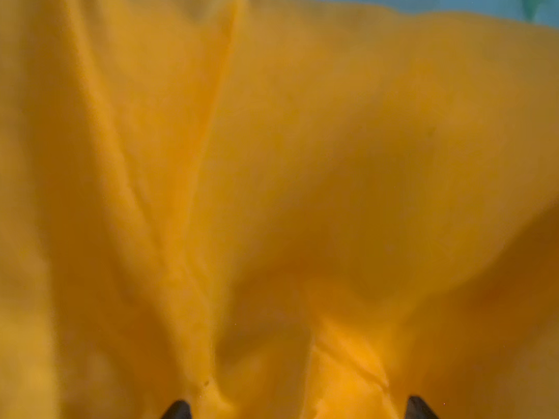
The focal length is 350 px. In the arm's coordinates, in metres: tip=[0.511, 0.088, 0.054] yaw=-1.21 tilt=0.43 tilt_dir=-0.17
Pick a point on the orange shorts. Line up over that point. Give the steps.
Orange shorts: at (109, 161)
Where the gripper would land: (265, 355)
Offset right in the image ≈ -0.048 m
Offset up in the image ≈ 0.064 m
Image right, in the arm's axes = (cos(yaw), sin(yaw)) = (cos(-1.21), sin(-1.21)) = (0.353, -0.936)
Image up, in the arm's axes = (-sin(yaw), cos(yaw)) = (0.936, 0.353)
Move = offset right × image right + offset up × image up = -0.048 × (0.353, -0.936) + 0.064 × (0.936, 0.353) = (0.043, 0.068) m
Goal = tip + move = (0.511, 0.088) + (0.043, 0.068) = (0.554, 0.156) m
Length of the move = √(0.043² + 0.068²) = 0.080 m
Lined up before the move (within 0.02 m)? 0.080 ≥ 0.02, so no
